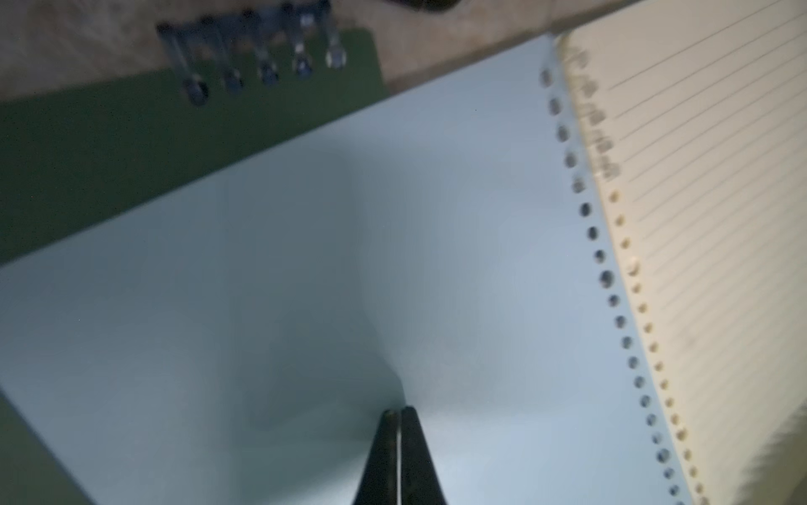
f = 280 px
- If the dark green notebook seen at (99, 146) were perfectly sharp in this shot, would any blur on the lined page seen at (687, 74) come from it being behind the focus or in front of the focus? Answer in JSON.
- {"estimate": "behind the focus"}
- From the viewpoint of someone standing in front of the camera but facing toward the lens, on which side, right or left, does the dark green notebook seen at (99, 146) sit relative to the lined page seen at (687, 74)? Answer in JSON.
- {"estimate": "right"}
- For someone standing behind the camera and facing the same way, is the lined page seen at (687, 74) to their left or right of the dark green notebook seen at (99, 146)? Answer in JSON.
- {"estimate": "right"}
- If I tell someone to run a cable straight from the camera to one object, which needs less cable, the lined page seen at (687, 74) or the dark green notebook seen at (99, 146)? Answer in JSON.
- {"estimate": "the dark green notebook"}
